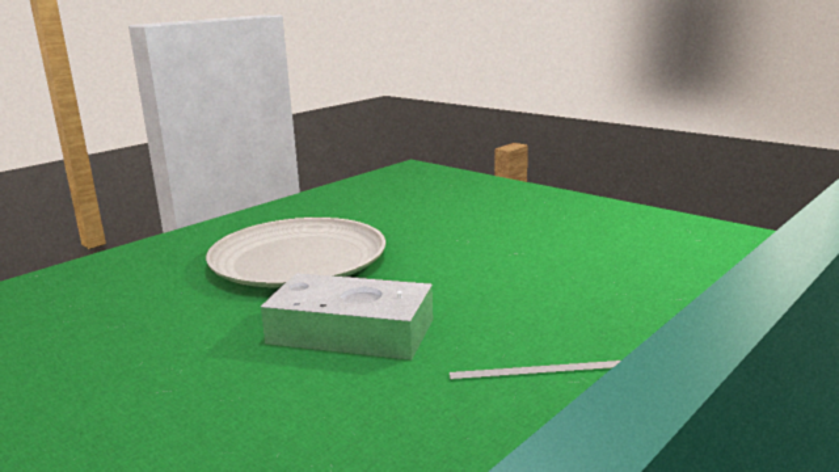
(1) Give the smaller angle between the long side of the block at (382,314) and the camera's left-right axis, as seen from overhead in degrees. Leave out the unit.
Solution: 15
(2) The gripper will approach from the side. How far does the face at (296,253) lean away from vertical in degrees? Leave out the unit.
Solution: 90
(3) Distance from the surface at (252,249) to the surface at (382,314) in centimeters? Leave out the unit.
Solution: 39.5
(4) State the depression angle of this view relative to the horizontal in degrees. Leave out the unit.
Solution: 20
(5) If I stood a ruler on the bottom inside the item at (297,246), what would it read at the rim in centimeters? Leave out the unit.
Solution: 2.1
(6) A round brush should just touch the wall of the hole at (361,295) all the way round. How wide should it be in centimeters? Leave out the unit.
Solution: 4.8
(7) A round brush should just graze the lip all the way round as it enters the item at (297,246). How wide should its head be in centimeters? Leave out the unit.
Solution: 25.1
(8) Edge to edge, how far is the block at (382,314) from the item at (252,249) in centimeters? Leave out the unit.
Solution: 3.0
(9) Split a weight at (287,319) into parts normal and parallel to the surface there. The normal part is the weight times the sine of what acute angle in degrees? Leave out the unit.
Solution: 0
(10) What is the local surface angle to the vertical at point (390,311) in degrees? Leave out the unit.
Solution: 89
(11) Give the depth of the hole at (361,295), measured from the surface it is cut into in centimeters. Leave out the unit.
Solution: 0.7
